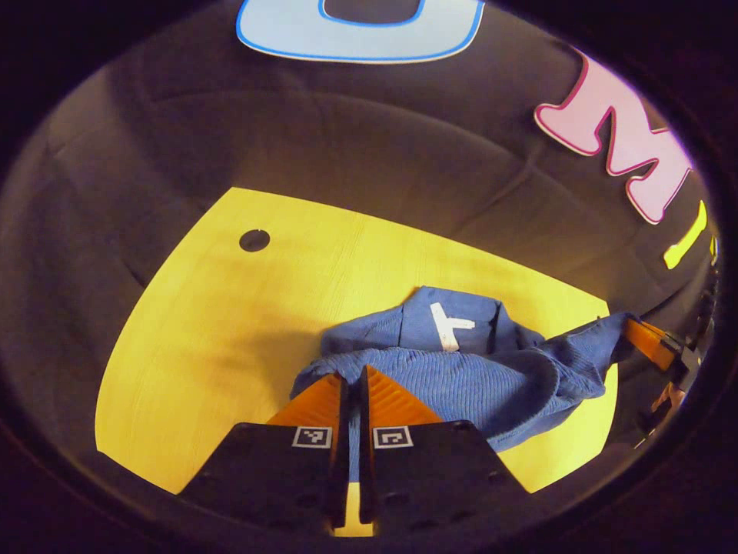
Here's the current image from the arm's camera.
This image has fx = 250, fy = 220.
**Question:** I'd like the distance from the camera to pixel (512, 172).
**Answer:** Approx. 286 mm.

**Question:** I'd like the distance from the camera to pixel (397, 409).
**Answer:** Approx. 93 mm.

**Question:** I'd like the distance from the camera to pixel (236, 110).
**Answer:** Approx. 234 mm.

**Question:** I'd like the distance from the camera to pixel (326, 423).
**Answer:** Approx. 82 mm.

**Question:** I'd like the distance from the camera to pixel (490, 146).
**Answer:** Approx. 262 mm.

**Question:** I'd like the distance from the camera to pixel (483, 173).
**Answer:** Approx. 311 mm.

